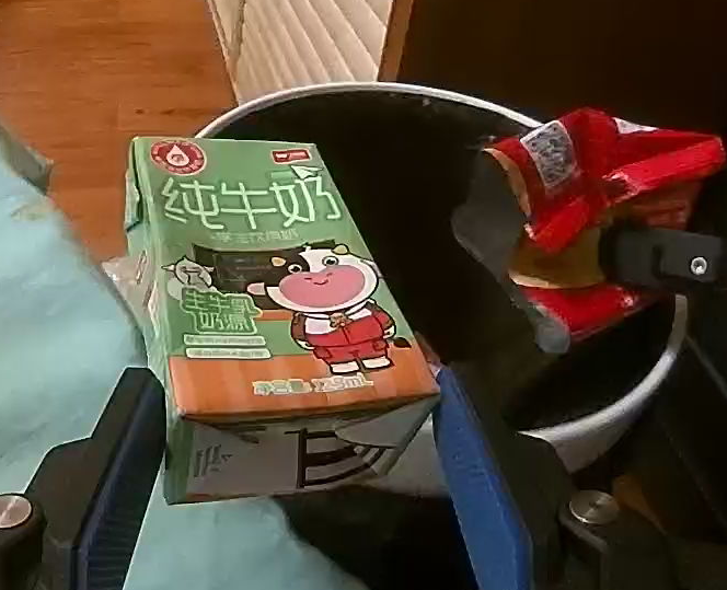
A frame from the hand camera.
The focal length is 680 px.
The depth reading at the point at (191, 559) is 156 mm.
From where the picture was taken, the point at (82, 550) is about 69 mm away.
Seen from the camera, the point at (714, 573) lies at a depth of 72 mm.
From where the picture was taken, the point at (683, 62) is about 433 mm away.
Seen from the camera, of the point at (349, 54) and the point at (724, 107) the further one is the point at (349, 54).
